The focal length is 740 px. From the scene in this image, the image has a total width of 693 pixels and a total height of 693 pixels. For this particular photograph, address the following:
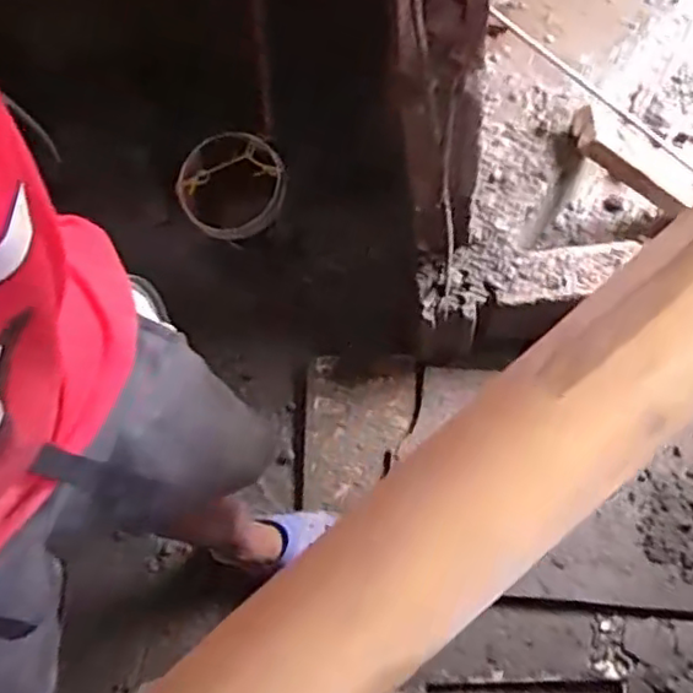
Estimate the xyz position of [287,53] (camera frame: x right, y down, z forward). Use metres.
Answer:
(-0.112, -0.618, 1.551)

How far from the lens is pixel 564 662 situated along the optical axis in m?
1.19

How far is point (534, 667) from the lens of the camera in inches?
47.22

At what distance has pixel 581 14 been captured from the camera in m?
1.36

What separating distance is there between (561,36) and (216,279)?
2.742 feet

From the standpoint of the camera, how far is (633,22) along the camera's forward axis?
4.385 ft

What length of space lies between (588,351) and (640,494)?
123.0 cm

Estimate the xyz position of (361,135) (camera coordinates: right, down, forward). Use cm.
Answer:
(4.3, -45.6, 157.6)

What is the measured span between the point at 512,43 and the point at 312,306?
63.5cm

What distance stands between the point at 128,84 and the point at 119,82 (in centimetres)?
1.7

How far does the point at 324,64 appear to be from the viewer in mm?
1547

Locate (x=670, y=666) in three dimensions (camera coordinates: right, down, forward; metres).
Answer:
(0.529, 0.514, 1.154)

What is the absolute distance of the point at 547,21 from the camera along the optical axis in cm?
136.2

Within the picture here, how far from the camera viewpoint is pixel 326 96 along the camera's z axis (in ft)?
5.14

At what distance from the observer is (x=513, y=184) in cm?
123.7

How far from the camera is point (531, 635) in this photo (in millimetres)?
1218
